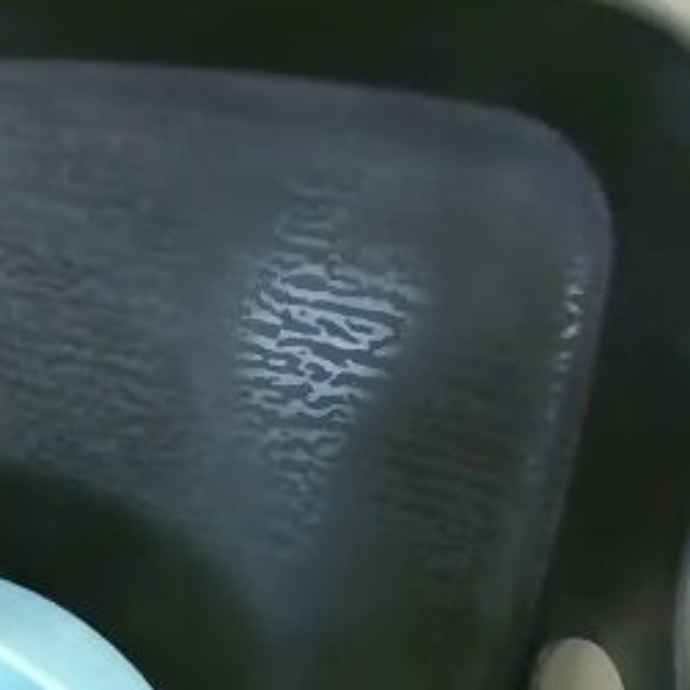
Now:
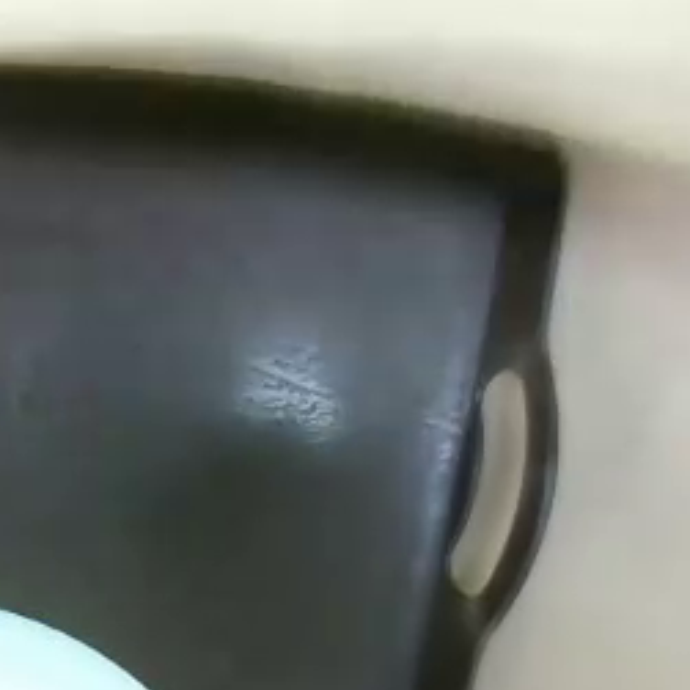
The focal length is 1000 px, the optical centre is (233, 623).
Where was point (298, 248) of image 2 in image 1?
[162, 355]
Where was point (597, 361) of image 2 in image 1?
out of view
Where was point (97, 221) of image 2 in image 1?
out of view
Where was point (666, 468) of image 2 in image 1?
out of view
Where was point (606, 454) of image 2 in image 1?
out of view
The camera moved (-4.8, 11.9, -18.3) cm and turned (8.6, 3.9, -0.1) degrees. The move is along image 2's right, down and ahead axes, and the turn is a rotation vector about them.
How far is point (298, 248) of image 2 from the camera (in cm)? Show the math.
Match in image 1: (162, 355)
Lens distortion: too large to triangulate
Estimated depth ≈ 35.5 cm
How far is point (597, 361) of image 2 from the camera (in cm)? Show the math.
Match in image 1: out of view, so can't triangulate
Estimated depth ≈ 35.1 cm
